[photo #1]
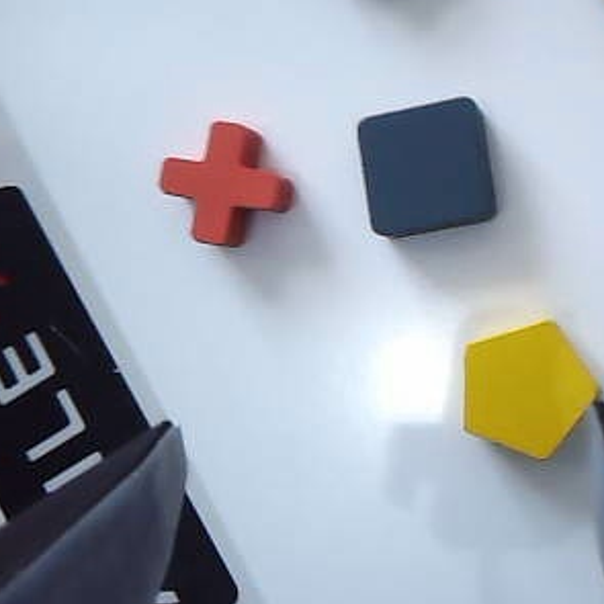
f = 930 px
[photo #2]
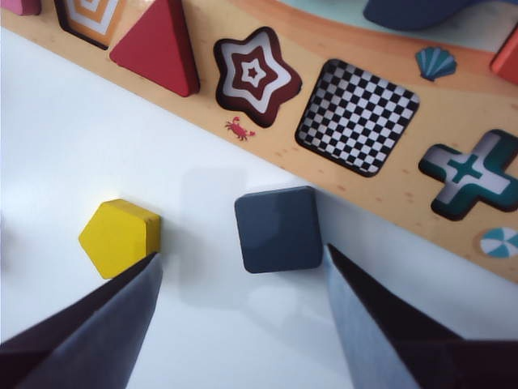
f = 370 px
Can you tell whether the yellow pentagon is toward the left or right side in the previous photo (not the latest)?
right
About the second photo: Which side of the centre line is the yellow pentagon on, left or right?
left
